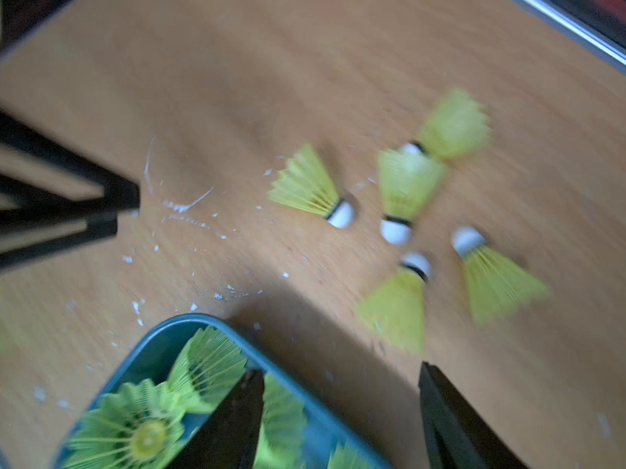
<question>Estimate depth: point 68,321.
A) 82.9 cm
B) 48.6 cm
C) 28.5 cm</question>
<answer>C</answer>
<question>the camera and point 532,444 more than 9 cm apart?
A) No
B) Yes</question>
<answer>B</answer>
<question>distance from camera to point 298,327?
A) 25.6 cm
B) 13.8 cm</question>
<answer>A</answer>
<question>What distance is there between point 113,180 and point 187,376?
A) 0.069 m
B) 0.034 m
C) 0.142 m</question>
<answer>C</answer>
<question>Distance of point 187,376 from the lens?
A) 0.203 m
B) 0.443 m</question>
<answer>A</answer>
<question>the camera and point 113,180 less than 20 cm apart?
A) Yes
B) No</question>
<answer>A</answer>
